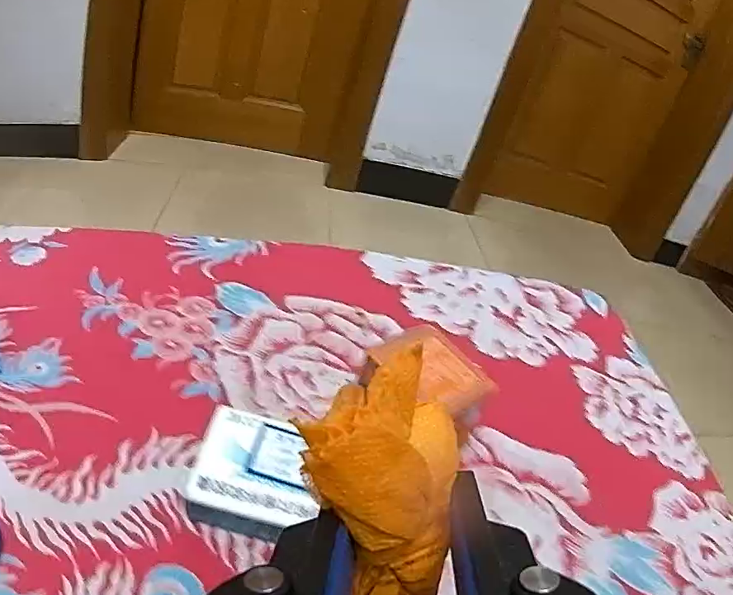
Now determine: point (612, 372) or point (600, 176), which is farther from the camera? point (600, 176)
Not the pixel distance, the real one: how far is point (286, 39) from point (78, 531)? 173.8 centimetres
depth of point (286, 39) 158.7 centimetres
Is point (617, 425) or is point (78, 531) the farther one from the camera? point (617, 425)
